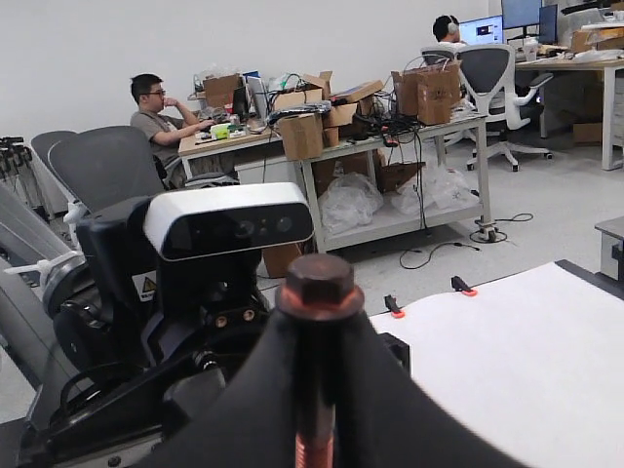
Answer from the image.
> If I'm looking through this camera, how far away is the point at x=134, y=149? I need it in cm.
I'd estimate 244.1 cm.
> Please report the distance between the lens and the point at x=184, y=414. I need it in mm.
Its depth is about 158 mm.
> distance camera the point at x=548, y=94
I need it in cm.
It's about 406.4 cm away.
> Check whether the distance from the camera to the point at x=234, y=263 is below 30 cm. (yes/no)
Yes.
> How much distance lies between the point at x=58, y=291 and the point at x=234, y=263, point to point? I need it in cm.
20.6 cm
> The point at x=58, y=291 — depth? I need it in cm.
Estimated at 34.8 cm.
